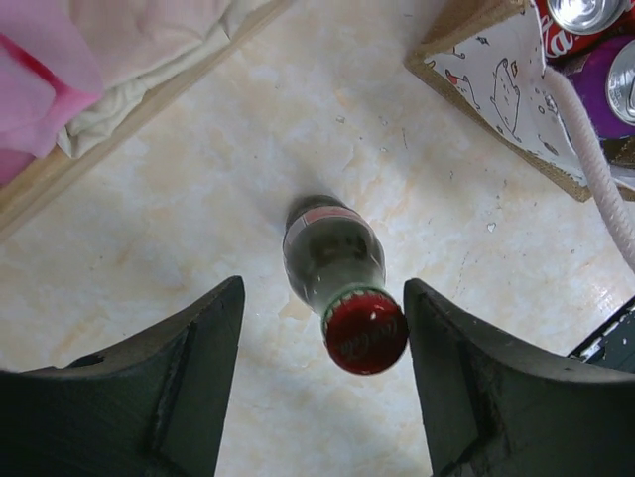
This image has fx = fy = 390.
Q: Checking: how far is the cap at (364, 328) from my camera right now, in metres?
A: 0.122 meters.
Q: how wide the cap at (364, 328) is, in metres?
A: 0.026 meters.
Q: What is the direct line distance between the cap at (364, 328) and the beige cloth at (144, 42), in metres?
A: 0.245 meters.
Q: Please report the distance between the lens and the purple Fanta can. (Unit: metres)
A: 0.240 meters.
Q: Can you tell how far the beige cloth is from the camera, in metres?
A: 0.254 meters.
